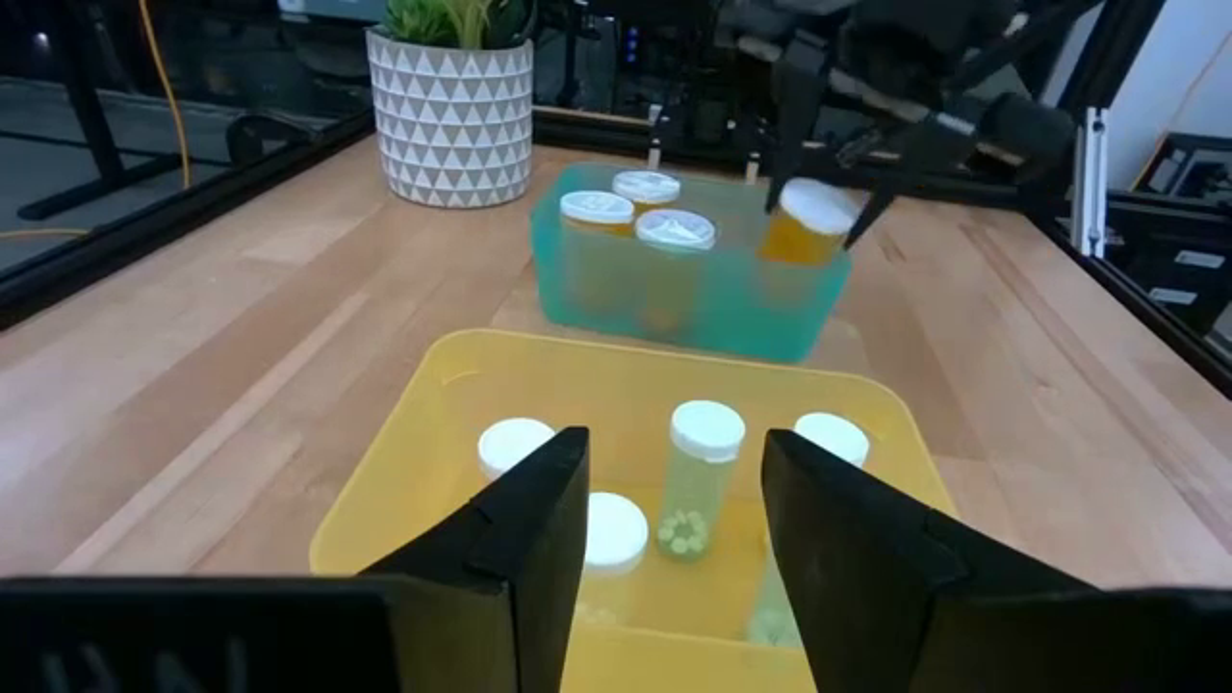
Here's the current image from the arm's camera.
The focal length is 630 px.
> Would a person carrying the yellow bin seen at [493, 376] over to the small bottle seen at [707, 424] have to move it toward the right or the left side of the photo?
right
> The small bottle seen at [707, 424] wider than 1 centimetre? (Y/N)
Y.
